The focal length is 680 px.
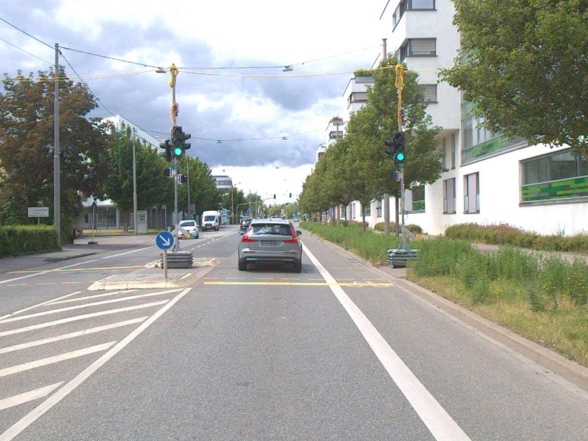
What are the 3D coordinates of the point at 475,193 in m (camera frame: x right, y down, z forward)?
(10.98, -1.56, 41.10)

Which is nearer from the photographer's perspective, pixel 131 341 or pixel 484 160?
pixel 131 341

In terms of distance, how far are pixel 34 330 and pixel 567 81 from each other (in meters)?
8.30

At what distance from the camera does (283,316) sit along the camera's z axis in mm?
10719

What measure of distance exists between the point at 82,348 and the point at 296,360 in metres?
2.64

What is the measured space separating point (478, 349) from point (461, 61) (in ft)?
15.7

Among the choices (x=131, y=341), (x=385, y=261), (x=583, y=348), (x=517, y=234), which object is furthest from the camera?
(x=517, y=234)

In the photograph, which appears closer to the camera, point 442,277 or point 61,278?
point 442,277

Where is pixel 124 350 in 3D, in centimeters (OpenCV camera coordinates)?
(-199, 146, 799)

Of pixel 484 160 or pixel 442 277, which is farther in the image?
pixel 484 160

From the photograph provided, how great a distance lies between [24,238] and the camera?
99.1 ft

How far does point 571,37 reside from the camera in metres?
8.79

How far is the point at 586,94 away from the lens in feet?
33.6

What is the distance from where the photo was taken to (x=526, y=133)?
10653 millimetres

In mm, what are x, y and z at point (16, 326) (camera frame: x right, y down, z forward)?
(-4041, 1467, 9883)

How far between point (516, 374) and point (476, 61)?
5.83 metres

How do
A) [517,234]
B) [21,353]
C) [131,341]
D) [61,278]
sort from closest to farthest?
[21,353] → [131,341] → [61,278] → [517,234]

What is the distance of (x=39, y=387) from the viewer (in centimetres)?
616

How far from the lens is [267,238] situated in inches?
732

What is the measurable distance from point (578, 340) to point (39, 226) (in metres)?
32.4

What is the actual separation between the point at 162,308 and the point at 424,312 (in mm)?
4460

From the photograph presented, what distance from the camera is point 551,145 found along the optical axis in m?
11.7

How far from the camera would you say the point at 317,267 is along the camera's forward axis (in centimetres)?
2180
